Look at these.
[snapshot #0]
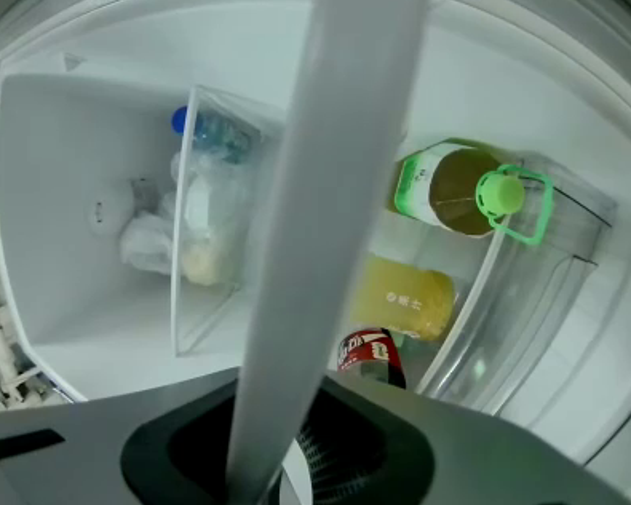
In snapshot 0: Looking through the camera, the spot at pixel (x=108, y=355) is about 29.5 centimeters away.
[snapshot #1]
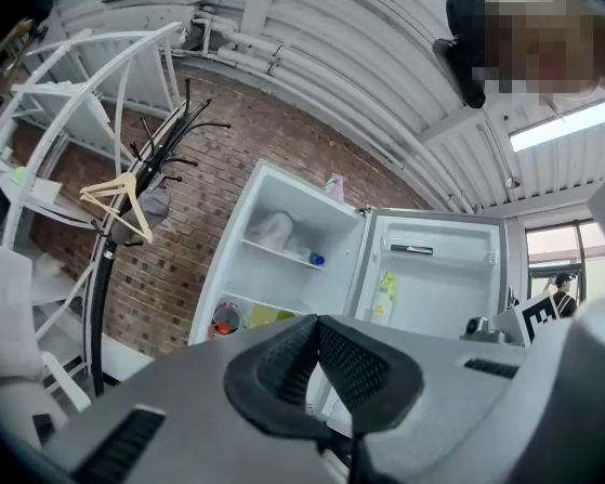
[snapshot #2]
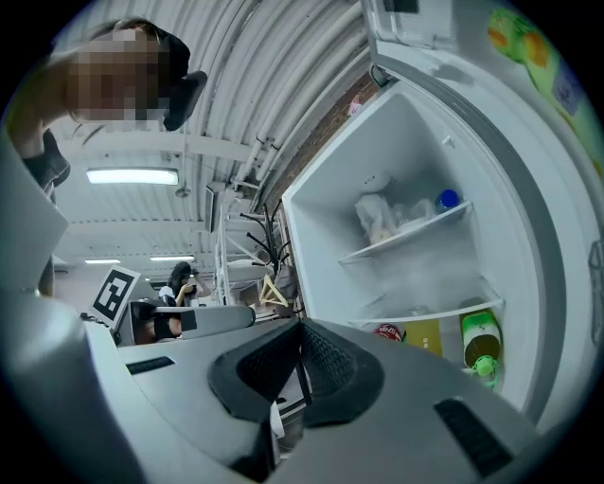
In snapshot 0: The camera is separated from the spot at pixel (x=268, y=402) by 5.3 centimeters.
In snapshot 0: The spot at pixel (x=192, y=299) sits 50.8 centimeters from the camera.
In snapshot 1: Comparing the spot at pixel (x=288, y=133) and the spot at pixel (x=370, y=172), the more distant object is the spot at pixel (x=370, y=172).
